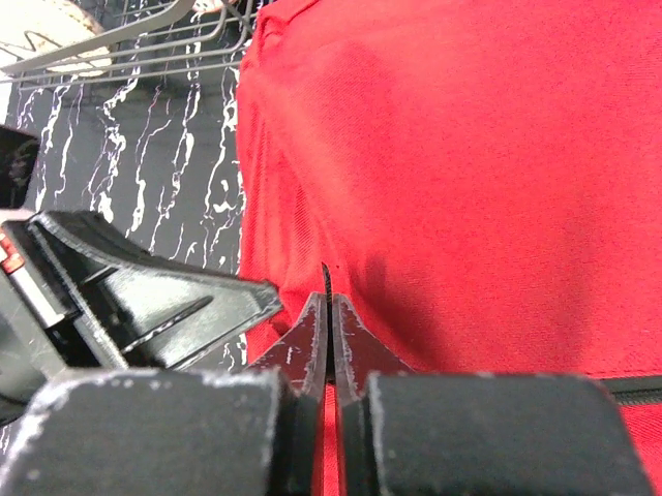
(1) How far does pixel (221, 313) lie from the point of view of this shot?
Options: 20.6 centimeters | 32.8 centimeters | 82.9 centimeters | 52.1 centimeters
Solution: 20.6 centimeters
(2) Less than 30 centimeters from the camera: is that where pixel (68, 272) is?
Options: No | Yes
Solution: Yes
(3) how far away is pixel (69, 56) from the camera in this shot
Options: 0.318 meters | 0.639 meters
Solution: 0.318 meters
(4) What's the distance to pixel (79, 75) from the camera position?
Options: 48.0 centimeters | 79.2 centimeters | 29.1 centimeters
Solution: 48.0 centimeters
